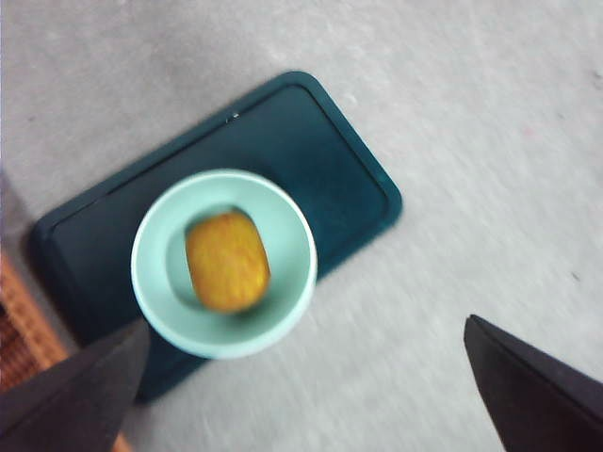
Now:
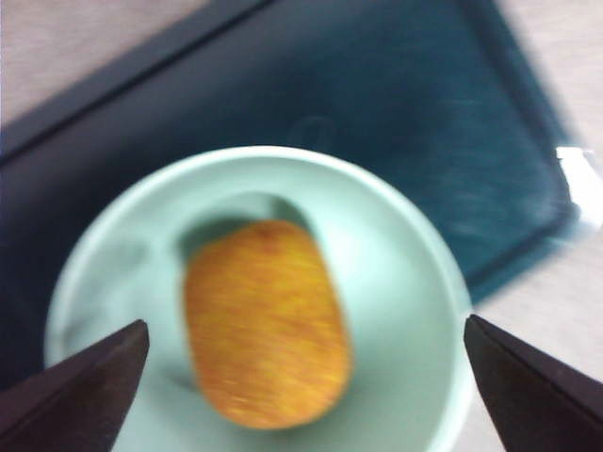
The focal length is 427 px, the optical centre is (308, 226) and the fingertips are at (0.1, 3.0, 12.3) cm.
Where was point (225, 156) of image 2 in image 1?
[207, 176]
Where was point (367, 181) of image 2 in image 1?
[273, 188]
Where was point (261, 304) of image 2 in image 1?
[223, 244]
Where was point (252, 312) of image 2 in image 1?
[218, 247]
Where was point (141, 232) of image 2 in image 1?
[167, 222]
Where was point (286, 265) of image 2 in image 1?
[235, 227]
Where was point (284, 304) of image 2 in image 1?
[233, 243]
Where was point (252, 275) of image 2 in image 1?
[219, 231]
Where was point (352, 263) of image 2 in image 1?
[270, 236]
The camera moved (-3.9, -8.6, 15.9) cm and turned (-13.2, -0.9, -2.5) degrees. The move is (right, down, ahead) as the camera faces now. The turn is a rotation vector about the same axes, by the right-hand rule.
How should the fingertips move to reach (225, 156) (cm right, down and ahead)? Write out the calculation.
Same point in image 1: (207, 176)
Lens distortion: small
With the camera's turn undone = (207, 176) rotated by (13.2, 0.9, 2.5) degrees = (213, 67)
Disparity in y = 67 - 156 = -89 px
Pixels from centre = 67 - 226 = -159 px
Depth = (focal length × move down - pixels from centre × move ahead) / disparity = (427 × (-8.6) - (-159) × 15.9) / (-89) = (-3672.2 - (-2528.1)) / (-89) = -1144.1 / (-89) = 12.9 cm
Right of the camera = (x - centre x) × depth / focal length = (225 - 308) × 12.9 / 427 = -2.5 cm
Down from the camera = (y - centre y) × depth / focal length = (156 - 226) × 12.9 / 427 = -2.1 cm
From the fingertips = (right, down, depth) - fingertips = (-2.5, -2.1, 12.9) - (0.1, 3.0, 12.3) = (-2.6, -5.1, 0.6) cm
Between the fingers? no
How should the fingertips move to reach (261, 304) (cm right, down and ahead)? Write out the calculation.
Same point in image 1: (223, 244)
Lens distortion: small
With the camera's turn undone = (223, 244) rotated by (13.2, 0.9, 2.5) degrees = (230, 141)
Disparity in y = 141 - 304 = -163 px
Pixels from centre = 141 - 226 = -85 px
Depth = (focal length × move down - pixels from centre × move ahead) / disparity = (427 × (-8.6) - (-85) × 15.9) / (-163) = (-3672.2 - (-1351.5)) / (-163) = -2320.7 / (-163) = 14.2 cm
Right of the camera = (x - centre x) × depth / focal length = (261 - 308) × 14.2 / 427 = -1.6 cm
Down from the camera = (y - centre y) × depth / focal length = (304 - 226) × 14.2 / 427 = 2.6 cm
From the fingertips = (right, down, depth) - fingertips = (-1.6, 2.6, 14.2) - (0.1, 3.0, 12.3) = (-1.7, -0.4, 1.9) cm
Between the fingers? no
